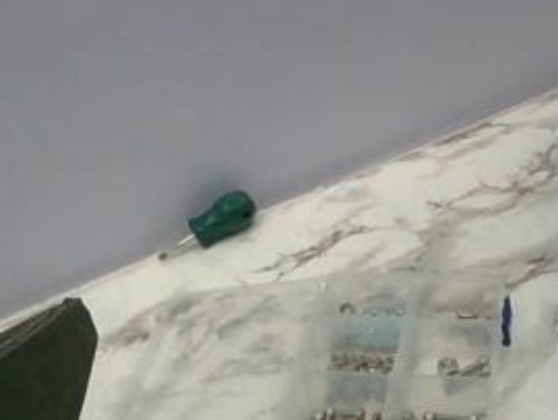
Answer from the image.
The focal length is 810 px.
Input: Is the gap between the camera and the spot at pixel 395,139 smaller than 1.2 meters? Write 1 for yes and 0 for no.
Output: 1
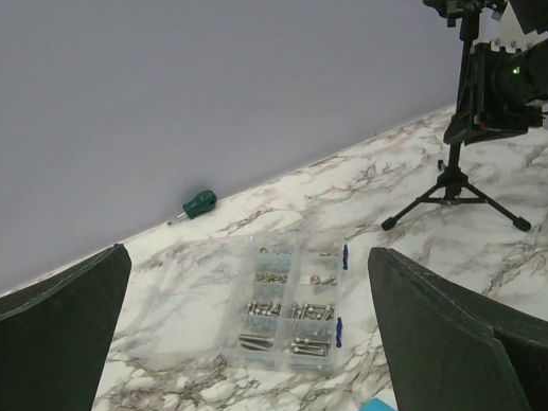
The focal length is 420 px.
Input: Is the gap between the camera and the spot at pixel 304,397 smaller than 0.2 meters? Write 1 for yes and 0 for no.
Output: 0
